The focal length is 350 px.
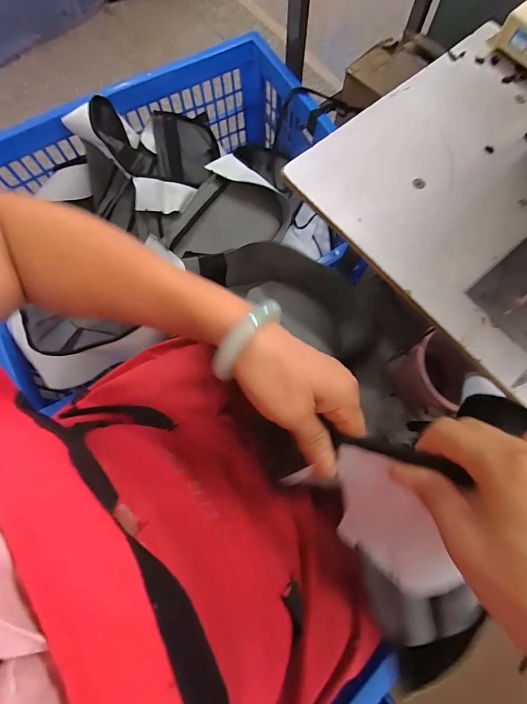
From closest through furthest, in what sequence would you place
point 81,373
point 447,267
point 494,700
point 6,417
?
point 6,417
point 447,267
point 81,373
point 494,700

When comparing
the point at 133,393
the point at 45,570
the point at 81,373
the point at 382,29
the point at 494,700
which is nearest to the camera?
the point at 45,570

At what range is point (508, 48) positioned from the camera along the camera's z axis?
16.95 inches

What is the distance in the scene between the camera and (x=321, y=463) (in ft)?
0.80

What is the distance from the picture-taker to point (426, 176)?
1.334ft

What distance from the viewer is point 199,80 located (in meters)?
0.85

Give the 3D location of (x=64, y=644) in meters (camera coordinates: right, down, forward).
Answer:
(-0.093, 0.137, 0.172)

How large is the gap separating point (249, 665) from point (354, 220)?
0.42 m

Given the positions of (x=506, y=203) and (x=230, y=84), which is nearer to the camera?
(x=506, y=203)

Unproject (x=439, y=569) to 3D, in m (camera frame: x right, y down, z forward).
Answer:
(0.116, 0.143, 0.227)

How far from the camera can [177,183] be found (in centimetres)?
88.6

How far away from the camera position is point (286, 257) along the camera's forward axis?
524 millimetres

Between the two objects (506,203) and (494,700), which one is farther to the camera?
(494,700)

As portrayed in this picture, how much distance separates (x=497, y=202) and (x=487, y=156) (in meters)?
0.07

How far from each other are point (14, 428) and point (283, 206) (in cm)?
71.2

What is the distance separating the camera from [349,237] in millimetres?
390

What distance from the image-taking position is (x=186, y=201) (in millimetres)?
890

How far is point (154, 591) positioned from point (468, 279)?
15.99 inches

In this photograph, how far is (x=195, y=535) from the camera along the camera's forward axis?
0.912 ft

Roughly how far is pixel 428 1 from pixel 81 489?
142.8 centimetres

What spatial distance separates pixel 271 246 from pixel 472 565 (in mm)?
447

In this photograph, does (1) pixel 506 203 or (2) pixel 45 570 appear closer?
(2) pixel 45 570

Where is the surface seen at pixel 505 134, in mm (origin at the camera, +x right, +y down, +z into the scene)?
(309, -277, 418)
